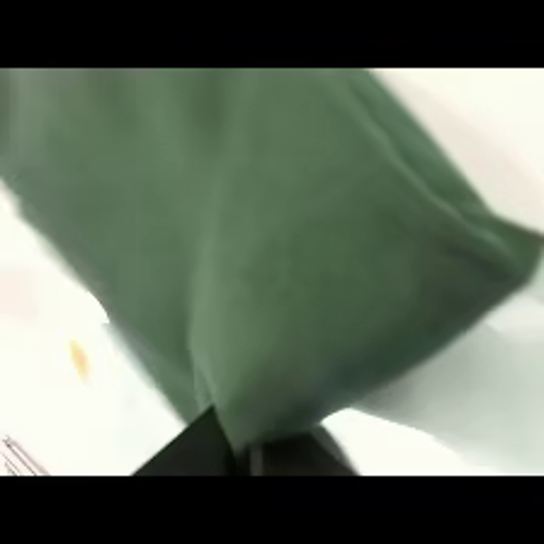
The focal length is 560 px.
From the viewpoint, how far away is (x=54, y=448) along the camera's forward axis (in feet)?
1.95

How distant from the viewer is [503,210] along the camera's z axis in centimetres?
16.5

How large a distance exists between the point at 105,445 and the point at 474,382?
372 millimetres

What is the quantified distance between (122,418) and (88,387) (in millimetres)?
52

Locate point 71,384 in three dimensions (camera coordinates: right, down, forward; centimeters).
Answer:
(-14.8, 7.5, 50.2)

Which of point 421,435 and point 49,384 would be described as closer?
point 421,435

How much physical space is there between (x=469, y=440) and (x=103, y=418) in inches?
13.53

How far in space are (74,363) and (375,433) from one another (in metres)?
0.32

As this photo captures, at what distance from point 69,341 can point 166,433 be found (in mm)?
140

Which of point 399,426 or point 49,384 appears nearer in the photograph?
point 399,426

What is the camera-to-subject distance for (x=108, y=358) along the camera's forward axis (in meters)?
0.43

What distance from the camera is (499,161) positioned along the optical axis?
160mm

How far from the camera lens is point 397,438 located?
8.84 inches

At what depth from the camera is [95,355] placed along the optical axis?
444mm

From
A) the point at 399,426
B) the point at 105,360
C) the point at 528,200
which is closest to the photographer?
the point at 528,200

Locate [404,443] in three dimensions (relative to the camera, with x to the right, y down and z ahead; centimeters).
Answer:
(6.7, 5.6, 22.2)

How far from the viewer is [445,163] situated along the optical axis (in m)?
0.17

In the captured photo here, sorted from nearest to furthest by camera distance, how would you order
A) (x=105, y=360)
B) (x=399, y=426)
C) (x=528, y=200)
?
(x=528, y=200), (x=399, y=426), (x=105, y=360)

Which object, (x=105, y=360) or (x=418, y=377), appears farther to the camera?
(x=105, y=360)

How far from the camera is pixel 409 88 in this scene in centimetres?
17.5

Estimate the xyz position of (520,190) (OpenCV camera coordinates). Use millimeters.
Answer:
(81, -32, 159)

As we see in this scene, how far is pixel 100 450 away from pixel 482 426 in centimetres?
38.5

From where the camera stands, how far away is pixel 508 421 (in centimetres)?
18.5
